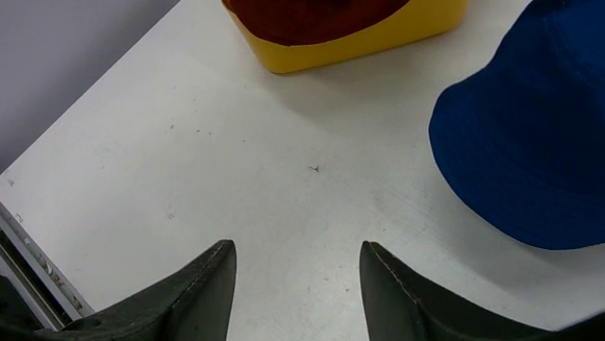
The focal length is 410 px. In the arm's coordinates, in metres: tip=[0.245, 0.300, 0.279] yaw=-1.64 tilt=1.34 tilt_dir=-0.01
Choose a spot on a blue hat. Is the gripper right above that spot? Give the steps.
Blue hat: pixel (532, 135)
Going straight down, the gripper lands at: (367, 339)
Gap right in the image ~ 0.133 m
Gap up in the image ~ 0.103 m
Image right, in the arm's axes = (cos(yaw), sin(yaw)) = (cos(-1.64), sin(-1.64)) = (-0.069, -0.998)
Image up, in the arm's axes = (-sin(yaw), cos(yaw)) = (0.998, -0.069)
Move = gap right * image right + gap up * image up = 0.133 * (-0.069, -0.998) + 0.103 * (0.998, -0.069) = (0.094, -0.140) m
New position = tip + move = (0.245, 0.300) + (0.094, -0.140) = (0.339, 0.160) m
Length of the move = sqrt(0.094**2 + (-0.140)**2) = 0.169 m
Lined up (within 0.02 m)? 0.169 >= 0.02, so no
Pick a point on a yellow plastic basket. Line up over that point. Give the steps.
Yellow plastic basket: pixel (437, 7)
Going straight down, the gripper lands at: (367, 339)
Gap right in the image ~ 0.115 m
Gap up in the image ~ 0.354 m
Image right, in the arm's axes = (cos(yaw), sin(yaw)) = (cos(-1.64), sin(-1.64)) = (-0.069, -0.998)
Image up, in the arm's axes = (-sin(yaw), cos(yaw)) = (0.998, -0.069)
Move = gap right * image right + gap up * image up = 0.115 * (-0.069, -0.998) + 0.354 * (0.998, -0.069) = (0.345, -0.139) m
New position = tip + move = (0.245, 0.300) + (0.345, -0.139) = (0.590, 0.161) m
Length of the move = sqrt(0.345**2 + (-0.139)**2) = 0.372 m
Already lined up (within 0.02 m)? 0.372 >= 0.02, so no
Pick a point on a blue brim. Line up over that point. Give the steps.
Blue brim: pixel (546, 216)
Going straight down, the gripper lands at: (367, 339)
Gap right in the image ~ 0.144 m
Gap up in the image ~ 0.065 m
Image right, in the arm's axes = (cos(yaw), sin(yaw)) = (cos(-1.64), sin(-1.64)) = (-0.069, -0.998)
Image up, in the arm's axes = (-sin(yaw), cos(yaw)) = (0.998, -0.069)
Move = gap right * image right + gap up * image up = 0.144 * (-0.069, -0.998) + 0.065 * (0.998, -0.069) = (0.055, -0.148) m
New position = tip + move = (0.245, 0.300) + (0.055, -0.148) = (0.300, 0.152) m
Length of the move = sqrt(0.055**2 + (-0.148)**2) = 0.158 m
Already lined up (within 0.02 m)? 0.158 >= 0.02, so no
